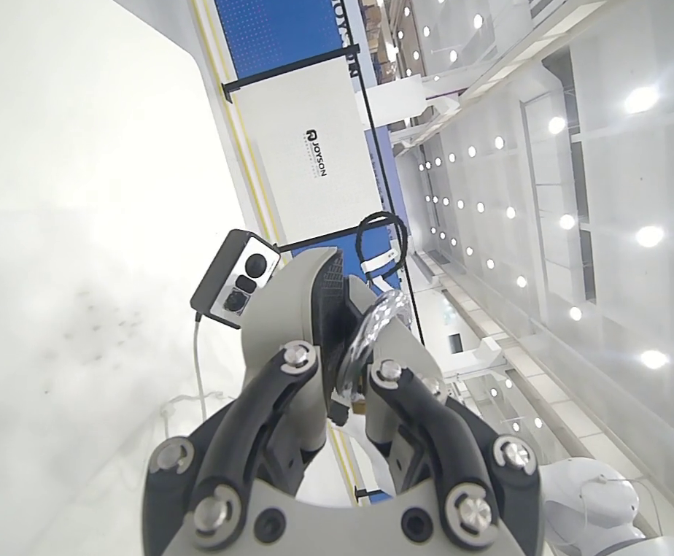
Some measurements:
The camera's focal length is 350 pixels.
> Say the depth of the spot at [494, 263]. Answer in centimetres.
Estimated at 650.8 cm.
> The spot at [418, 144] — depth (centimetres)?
Maybe 681.6 cm.
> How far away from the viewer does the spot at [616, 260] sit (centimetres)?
Its depth is about 403.9 cm.
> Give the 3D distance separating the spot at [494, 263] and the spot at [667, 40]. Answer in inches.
Straight line: 162.0 in.
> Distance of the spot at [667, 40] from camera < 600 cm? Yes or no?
Yes
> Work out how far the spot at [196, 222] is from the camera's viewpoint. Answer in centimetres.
The spot at [196, 222] sits about 51.5 cm away.
